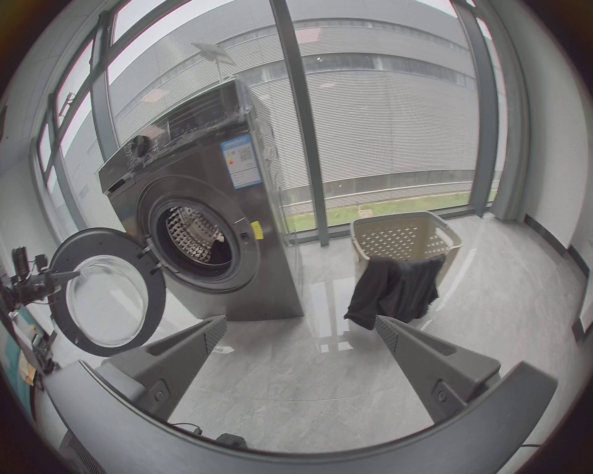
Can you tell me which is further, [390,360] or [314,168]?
[314,168]

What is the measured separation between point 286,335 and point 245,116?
76.5 cm

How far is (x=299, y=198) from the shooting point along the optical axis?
3.427ft

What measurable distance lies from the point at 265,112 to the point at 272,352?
0.92m

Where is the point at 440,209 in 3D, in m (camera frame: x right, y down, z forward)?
(1.235, -0.232, 1.079)

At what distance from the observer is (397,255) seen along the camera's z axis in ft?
2.29

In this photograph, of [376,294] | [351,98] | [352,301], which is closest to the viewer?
[376,294]

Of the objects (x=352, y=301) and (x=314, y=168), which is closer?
(x=352, y=301)

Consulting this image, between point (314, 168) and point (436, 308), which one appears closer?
point (436, 308)

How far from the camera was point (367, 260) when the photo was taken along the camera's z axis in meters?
0.43

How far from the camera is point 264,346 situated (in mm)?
596

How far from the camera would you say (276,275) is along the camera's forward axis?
0.52 metres

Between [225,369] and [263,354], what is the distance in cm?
18.1

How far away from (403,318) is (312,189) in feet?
2.49

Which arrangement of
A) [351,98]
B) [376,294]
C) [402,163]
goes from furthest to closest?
[402,163] > [351,98] > [376,294]

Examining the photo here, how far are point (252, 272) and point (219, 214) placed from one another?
221mm

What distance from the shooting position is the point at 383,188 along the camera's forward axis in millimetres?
1023

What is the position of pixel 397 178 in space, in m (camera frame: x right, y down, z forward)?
(0.711, -0.408, 0.979)

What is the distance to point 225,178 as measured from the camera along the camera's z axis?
346 mm

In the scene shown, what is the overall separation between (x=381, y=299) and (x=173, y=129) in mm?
711

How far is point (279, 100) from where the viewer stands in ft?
2.37

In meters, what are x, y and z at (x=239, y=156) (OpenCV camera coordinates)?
(-0.125, -0.177, 0.320)

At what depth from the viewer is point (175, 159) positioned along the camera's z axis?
30.8cm
